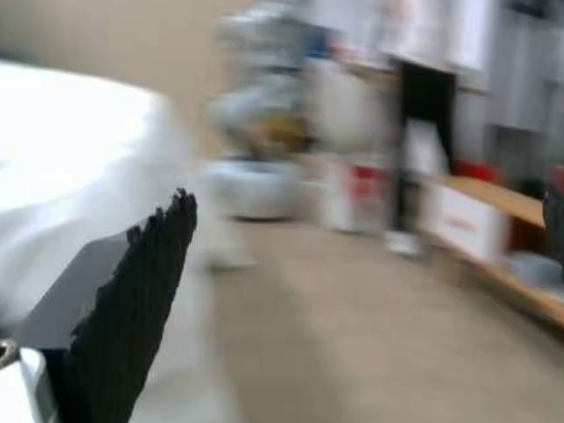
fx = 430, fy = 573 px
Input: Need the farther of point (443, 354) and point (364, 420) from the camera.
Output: Point (443, 354)
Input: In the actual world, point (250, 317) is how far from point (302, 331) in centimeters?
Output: Approx. 18 cm
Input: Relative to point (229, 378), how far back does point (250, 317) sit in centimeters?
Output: Approx. 29 cm
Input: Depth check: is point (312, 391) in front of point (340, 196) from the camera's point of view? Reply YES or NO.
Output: YES
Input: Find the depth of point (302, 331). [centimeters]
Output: Approx. 139 cm
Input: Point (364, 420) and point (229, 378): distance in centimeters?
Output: Approx. 36 cm
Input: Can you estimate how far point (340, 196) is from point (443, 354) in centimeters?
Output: Approx. 108 cm
